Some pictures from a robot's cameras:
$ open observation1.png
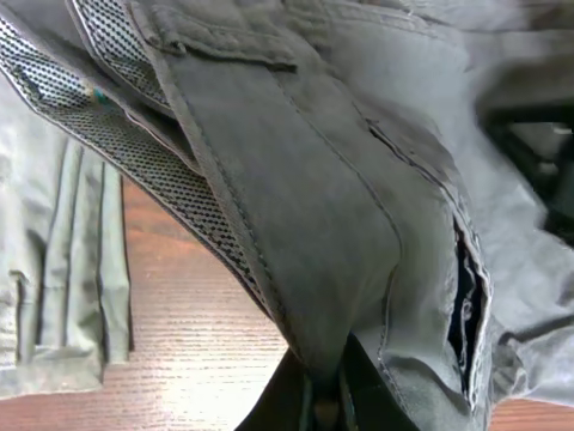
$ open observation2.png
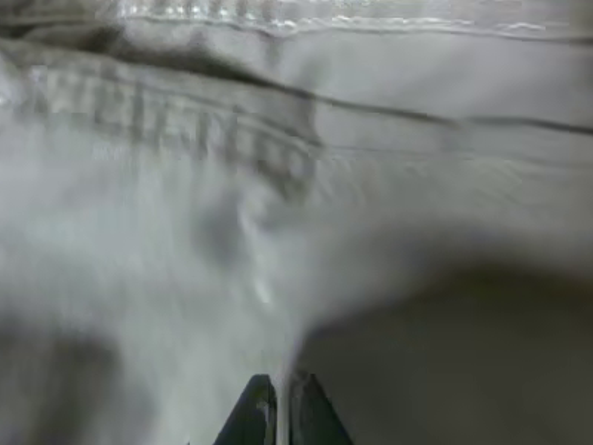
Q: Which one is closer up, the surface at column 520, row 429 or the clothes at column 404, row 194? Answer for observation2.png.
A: The surface at column 520, row 429 is closer to the camera.
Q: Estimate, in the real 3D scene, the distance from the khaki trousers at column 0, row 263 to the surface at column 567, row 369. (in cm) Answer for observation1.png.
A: I'd say 36.1cm.
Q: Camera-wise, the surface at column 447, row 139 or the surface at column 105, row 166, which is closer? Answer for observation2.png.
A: The closer one is the surface at column 447, row 139.
